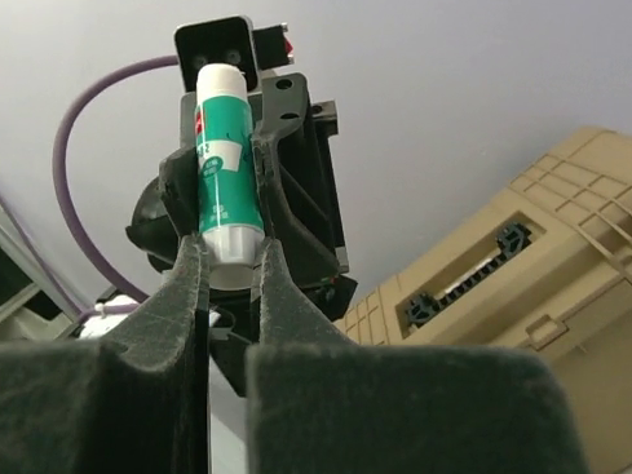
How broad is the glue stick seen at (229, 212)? approx. 1.6 cm
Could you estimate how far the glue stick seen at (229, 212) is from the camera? approx. 14.5 cm
